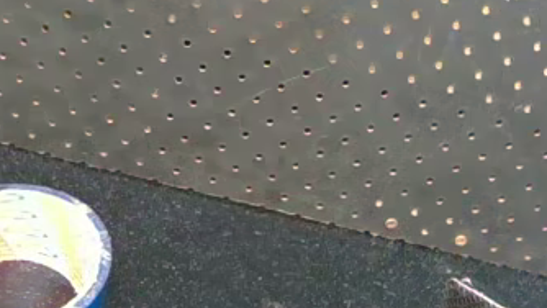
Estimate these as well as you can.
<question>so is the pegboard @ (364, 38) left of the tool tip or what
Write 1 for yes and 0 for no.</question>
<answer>0</answer>
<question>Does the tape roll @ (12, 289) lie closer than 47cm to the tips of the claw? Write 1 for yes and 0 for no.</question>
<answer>1</answer>
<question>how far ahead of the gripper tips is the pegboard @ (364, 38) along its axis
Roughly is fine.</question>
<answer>24cm.</answer>
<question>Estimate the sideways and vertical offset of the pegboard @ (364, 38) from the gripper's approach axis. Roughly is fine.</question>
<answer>Right: 10cm, down: 4cm.</answer>
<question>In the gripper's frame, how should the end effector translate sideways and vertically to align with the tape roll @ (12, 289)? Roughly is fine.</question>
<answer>Left: 10cm, down: 13cm.</answer>
